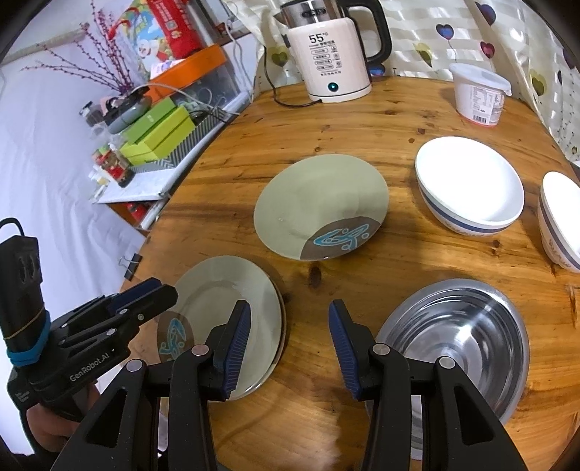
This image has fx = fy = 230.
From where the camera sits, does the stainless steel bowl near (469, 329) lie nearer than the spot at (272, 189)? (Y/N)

Y.

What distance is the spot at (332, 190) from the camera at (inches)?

10.0 inches.

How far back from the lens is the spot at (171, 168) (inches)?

19.5 inches.

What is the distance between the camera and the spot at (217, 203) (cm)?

33.2 centimeters.

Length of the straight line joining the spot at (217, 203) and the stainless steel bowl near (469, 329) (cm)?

34.7 centimeters.

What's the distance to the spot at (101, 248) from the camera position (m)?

0.847 meters.

